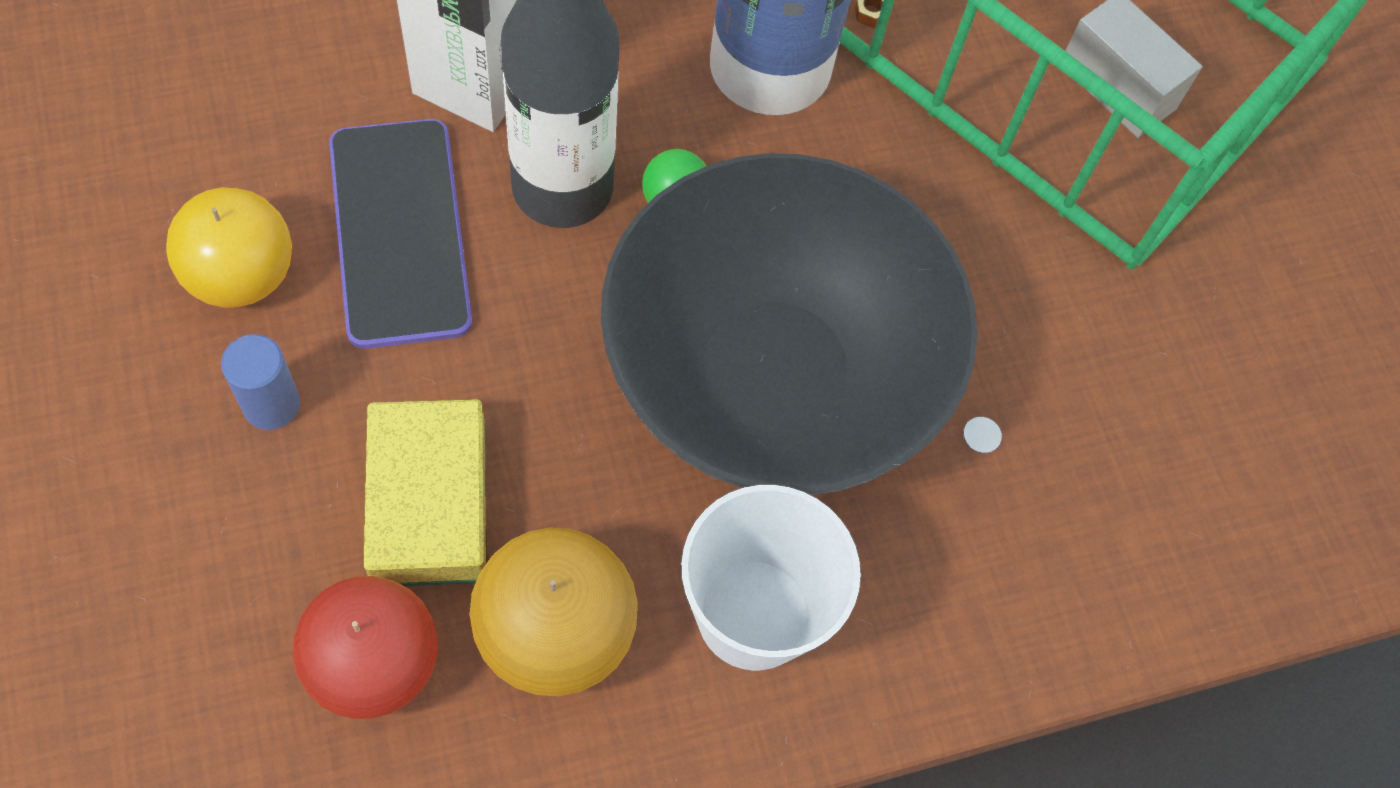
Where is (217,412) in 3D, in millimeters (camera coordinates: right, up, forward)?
(-261, -10, 829)

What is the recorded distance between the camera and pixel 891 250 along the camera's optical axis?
85.8 centimetres

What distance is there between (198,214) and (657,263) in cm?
24.5

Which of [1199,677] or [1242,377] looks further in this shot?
[1242,377]

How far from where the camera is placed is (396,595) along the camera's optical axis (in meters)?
0.739

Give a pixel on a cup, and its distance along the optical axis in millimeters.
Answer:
[769,575], 810 millimeters

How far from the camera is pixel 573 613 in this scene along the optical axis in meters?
0.722

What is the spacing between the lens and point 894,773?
0.788 metres

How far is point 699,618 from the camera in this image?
722 mm

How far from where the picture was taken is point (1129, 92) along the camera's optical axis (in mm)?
928

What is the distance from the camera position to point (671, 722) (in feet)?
2.555

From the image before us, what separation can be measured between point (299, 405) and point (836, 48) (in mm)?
373

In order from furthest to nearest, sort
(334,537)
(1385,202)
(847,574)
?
(1385,202) > (334,537) > (847,574)

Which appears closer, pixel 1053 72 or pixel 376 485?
pixel 376 485

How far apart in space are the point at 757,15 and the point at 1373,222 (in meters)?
0.401

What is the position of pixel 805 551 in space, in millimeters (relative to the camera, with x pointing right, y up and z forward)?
(54, -80, 784)

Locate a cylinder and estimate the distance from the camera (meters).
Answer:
[261,381], 0.777 meters

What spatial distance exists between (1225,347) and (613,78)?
389mm

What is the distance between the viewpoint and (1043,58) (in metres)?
0.834
